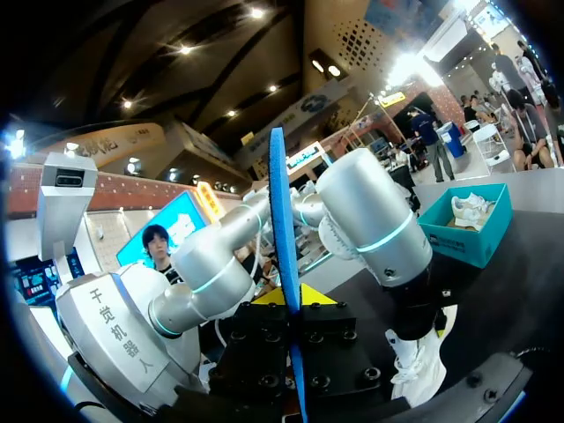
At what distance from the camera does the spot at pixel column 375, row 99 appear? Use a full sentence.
Seen from the camera, the spot at pixel column 375, row 99 lies at a depth of 5.02m.
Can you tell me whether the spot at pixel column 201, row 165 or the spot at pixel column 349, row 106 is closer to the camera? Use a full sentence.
Between the spot at pixel column 201, row 165 and the spot at pixel column 349, row 106, the one more in the foreground is the spot at pixel column 201, row 165.
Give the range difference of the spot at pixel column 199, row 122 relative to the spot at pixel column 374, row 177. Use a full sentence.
Relative to the spot at pixel column 374, row 177, the spot at pixel column 199, row 122 is further back by 4.37m.
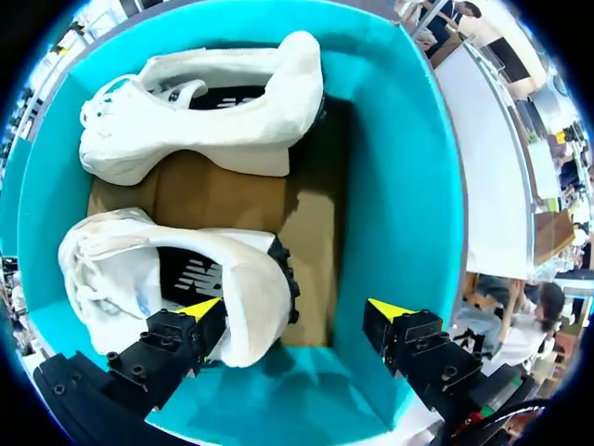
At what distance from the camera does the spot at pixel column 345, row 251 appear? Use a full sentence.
Seen from the camera, the spot at pixel column 345, row 251 lies at a depth of 0.19m.
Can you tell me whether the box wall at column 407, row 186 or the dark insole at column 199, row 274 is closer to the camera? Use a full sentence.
Between the box wall at column 407, row 186 and the dark insole at column 199, row 274, the one more in the foreground is the box wall.
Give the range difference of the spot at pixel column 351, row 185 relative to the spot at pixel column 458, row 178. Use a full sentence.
Relative to the spot at pixel column 458, row 178, the spot at pixel column 351, row 185 is further back by 0.13m.
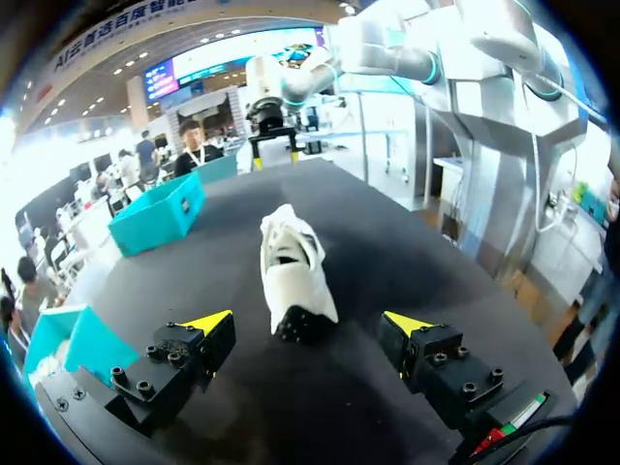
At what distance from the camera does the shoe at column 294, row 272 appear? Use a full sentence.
Seen from the camera, the shoe at column 294, row 272 lies at a depth of 0.20m.
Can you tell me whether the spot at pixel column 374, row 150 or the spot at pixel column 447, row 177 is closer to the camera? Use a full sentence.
Between the spot at pixel column 374, row 150 and the spot at pixel column 447, row 177, the one more in the foreground is the spot at pixel column 447, row 177.
